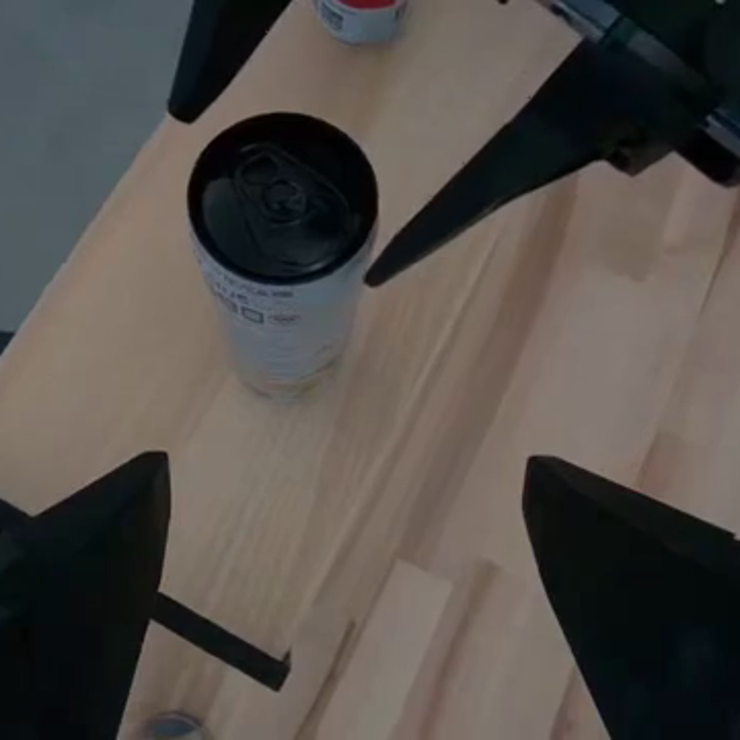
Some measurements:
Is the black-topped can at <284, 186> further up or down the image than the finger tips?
up
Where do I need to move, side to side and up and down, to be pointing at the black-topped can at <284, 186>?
1.6 cm to the left and 4.2 cm up
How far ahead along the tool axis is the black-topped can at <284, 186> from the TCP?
10.4 cm
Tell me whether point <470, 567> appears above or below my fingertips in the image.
below
